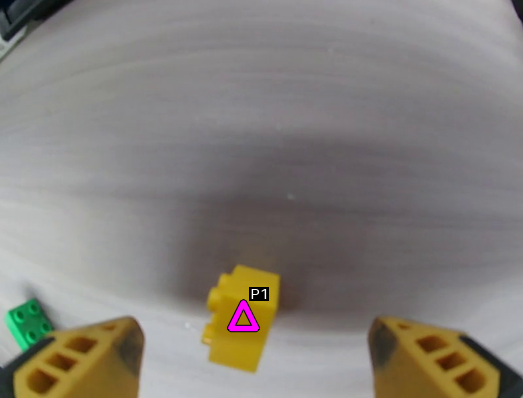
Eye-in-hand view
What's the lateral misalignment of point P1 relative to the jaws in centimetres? Left 0.8 cm.
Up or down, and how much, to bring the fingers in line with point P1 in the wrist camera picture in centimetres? Up 1.1 cm.
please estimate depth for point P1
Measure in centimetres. 8.6 cm.
